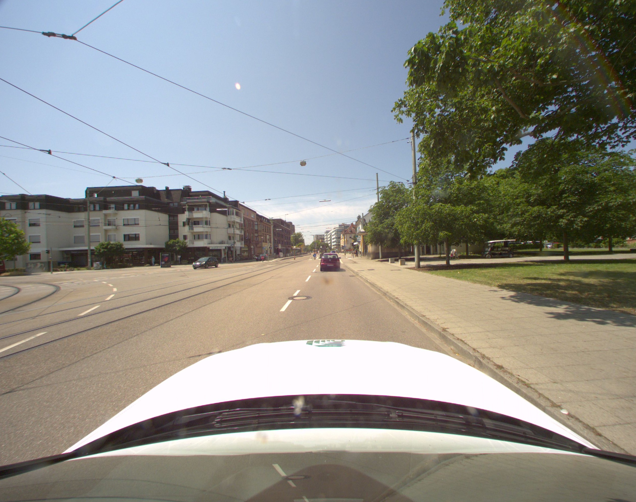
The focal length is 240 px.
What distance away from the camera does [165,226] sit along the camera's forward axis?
4764cm

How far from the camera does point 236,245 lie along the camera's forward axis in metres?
53.8

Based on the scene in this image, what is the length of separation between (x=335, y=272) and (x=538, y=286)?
1169 cm

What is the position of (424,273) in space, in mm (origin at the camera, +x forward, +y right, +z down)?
(13535, 5801, 1335)

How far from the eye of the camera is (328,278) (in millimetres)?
13994

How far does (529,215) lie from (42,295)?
2794cm

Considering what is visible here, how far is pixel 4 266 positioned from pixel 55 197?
47.3 feet

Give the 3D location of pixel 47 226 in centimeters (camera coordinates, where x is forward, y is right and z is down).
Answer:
(3962, -4577, -375)

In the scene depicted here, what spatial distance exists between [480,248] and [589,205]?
2248 cm

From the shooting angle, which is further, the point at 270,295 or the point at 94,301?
the point at 94,301

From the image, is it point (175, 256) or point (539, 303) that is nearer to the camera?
point (539, 303)

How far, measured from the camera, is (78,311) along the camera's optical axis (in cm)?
737

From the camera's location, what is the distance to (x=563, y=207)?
1708cm

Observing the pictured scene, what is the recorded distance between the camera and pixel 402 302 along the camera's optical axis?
6493 millimetres

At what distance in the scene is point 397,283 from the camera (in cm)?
1000

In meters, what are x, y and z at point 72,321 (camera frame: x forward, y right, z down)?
(6.22, -6.54, 1.85)

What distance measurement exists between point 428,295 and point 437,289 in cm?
108

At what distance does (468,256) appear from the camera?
28612 millimetres

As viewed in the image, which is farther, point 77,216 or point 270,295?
point 77,216

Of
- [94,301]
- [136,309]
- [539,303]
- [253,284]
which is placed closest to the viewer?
[539,303]

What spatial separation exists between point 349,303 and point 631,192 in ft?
63.3

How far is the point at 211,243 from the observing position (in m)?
48.0

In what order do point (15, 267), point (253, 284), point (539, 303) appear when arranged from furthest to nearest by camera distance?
point (15, 267) > point (253, 284) > point (539, 303)
